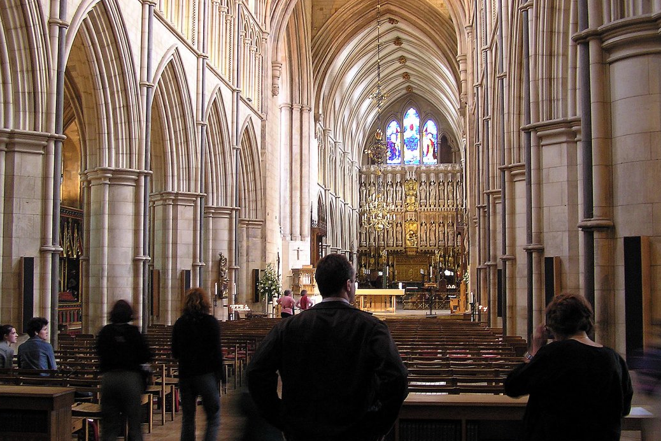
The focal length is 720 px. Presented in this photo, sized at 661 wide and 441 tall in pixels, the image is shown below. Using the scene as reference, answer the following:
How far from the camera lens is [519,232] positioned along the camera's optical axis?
582 inches

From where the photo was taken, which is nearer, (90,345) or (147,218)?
(90,345)

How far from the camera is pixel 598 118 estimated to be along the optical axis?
756 centimetres

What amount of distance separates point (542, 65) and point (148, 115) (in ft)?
29.1

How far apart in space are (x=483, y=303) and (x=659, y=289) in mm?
16138

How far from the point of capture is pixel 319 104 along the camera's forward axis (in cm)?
3886

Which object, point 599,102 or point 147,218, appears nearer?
point 599,102

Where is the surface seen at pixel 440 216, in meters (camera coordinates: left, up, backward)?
(-7.71, 0.29, -50.33)

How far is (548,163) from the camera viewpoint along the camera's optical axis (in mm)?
11752

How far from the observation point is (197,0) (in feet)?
65.4

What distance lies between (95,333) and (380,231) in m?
36.5

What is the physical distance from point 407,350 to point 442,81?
38.5 m

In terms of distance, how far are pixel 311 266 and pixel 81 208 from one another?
10659 millimetres

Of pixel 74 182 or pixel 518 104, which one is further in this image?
pixel 74 182

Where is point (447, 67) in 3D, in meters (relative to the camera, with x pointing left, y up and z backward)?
(-6.59, 8.60, -40.44)

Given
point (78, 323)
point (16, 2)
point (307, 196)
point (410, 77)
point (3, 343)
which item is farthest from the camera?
point (410, 77)

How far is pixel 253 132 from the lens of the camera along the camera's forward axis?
26259mm

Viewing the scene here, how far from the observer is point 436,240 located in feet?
163

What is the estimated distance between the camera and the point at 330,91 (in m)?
41.7

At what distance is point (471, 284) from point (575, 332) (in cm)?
2720

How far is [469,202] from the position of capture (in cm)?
3320

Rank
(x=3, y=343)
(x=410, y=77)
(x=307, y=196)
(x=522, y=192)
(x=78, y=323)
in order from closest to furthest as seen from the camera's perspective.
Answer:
(x=3, y=343)
(x=522, y=192)
(x=78, y=323)
(x=307, y=196)
(x=410, y=77)

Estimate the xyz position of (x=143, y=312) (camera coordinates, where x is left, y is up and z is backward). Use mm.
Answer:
(4226, -2080, -16155)
